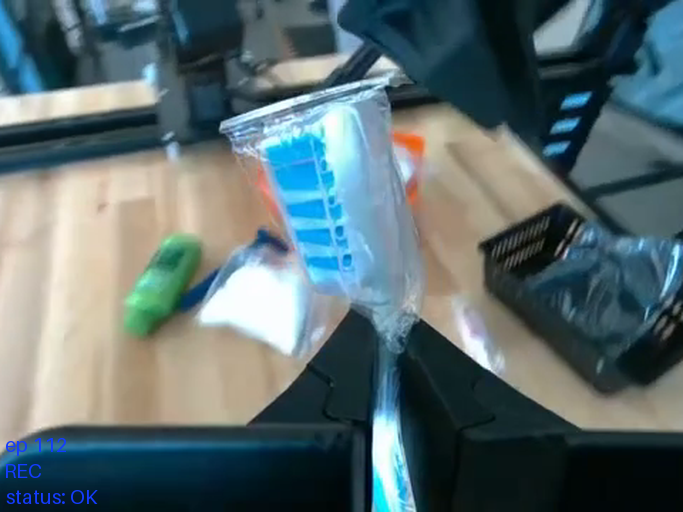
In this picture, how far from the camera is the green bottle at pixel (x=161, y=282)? 384 mm
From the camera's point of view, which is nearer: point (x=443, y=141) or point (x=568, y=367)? point (x=568, y=367)
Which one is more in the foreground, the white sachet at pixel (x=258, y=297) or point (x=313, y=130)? point (x=313, y=130)
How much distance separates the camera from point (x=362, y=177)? 89 mm
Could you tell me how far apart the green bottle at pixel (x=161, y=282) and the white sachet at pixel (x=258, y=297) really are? 84 mm
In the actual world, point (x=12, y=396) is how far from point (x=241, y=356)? 169 mm
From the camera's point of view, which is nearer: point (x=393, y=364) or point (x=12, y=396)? point (x=393, y=364)
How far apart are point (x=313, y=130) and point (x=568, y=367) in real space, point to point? 358 mm
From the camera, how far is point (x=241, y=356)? 368 mm
